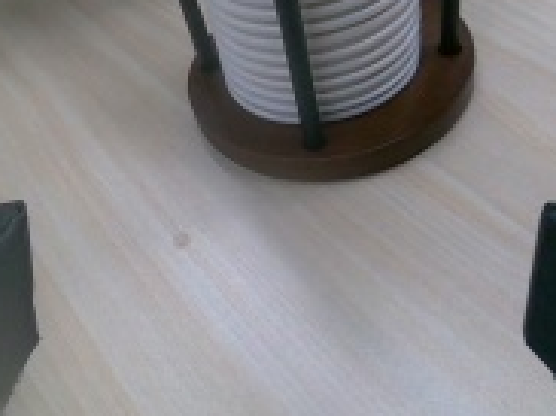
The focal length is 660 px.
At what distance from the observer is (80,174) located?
0.25m

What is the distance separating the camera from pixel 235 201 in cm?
22.9

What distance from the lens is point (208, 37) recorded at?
249 mm

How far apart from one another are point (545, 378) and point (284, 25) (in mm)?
115

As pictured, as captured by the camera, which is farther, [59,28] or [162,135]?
[59,28]

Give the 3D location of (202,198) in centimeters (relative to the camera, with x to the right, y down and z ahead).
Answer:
(-2.7, -0.3, 23.2)

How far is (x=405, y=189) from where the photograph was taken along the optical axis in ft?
0.72

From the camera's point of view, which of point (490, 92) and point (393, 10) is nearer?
point (393, 10)

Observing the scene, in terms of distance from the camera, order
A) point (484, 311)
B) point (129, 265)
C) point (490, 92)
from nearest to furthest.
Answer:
point (484, 311)
point (129, 265)
point (490, 92)

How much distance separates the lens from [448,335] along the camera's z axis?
0.19 meters

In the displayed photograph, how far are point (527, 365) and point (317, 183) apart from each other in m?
0.09

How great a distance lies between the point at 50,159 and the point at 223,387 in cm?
12.7

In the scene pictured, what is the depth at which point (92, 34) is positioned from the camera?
0.31m

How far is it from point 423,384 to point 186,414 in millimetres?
65

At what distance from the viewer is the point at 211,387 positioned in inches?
7.36

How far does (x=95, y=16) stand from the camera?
0.32 meters

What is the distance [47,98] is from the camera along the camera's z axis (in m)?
0.29

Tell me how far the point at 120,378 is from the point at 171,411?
20 mm

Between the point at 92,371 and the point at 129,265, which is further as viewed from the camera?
the point at 129,265

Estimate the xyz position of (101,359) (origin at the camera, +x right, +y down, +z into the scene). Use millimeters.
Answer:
(-54, 46, 198)

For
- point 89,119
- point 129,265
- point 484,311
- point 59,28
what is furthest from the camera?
point 59,28

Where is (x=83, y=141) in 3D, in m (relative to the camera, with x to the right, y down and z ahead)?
(-0.079, -0.027, 0.263)

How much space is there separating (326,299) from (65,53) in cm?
18.8
